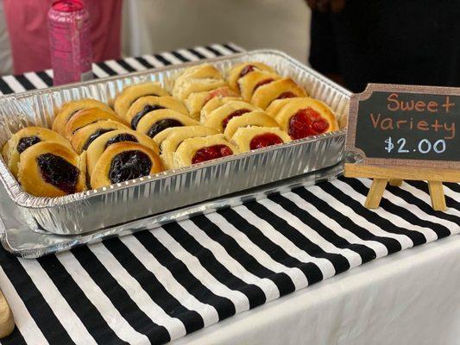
distance camera to the red fruit filling at pixel [211, 153] (m): 1.26
distance camera to the dark purple fruit filling at pixel [129, 166] (m): 1.22
distance camera to the easel leg at pixel [375, 193] (m): 1.27
distance camera to the baked dough roll at pixel [114, 140] (m): 1.27
